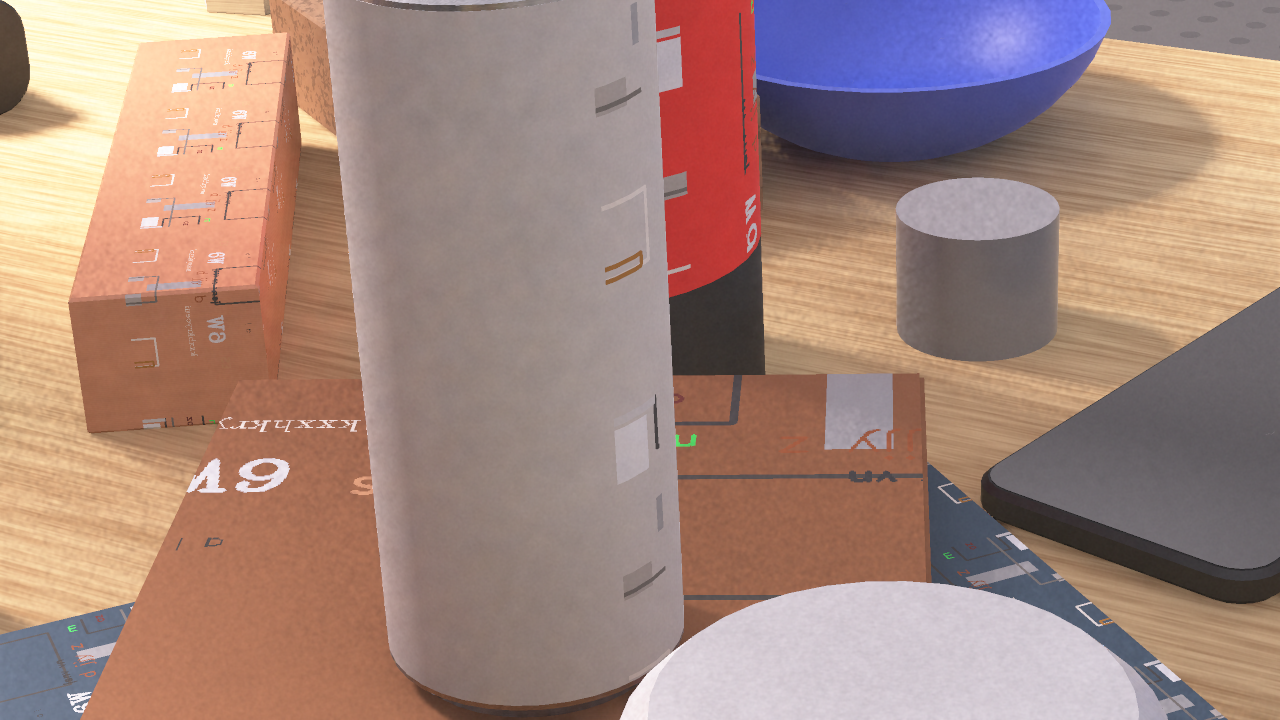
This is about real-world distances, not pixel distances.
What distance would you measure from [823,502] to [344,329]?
21.8 centimetres

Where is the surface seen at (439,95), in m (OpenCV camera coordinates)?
(-0.031, -0.041, 0.426)

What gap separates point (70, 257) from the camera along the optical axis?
2.553ft

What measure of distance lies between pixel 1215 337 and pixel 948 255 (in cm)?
6.8

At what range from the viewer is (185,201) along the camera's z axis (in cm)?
71.4

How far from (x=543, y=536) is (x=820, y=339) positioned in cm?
25.7

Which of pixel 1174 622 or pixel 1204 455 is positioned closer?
pixel 1174 622

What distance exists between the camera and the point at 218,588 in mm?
524

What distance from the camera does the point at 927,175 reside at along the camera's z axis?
31.58 inches

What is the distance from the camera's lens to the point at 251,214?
70.4 cm

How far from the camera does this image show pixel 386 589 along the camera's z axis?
1.585 feet

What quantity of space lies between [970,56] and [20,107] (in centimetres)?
30.4

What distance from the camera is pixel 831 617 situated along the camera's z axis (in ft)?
1.140

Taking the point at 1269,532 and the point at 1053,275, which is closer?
the point at 1269,532

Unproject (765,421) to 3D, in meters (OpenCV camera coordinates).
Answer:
(0.026, 0.013, 0.575)

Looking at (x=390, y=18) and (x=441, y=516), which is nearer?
(x=390, y=18)

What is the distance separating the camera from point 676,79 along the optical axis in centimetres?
61.6

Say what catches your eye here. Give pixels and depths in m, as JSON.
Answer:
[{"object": "box", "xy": [189, 234], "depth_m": 0.694}, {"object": "cylinder", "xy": [977, 268], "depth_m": 0.679}]
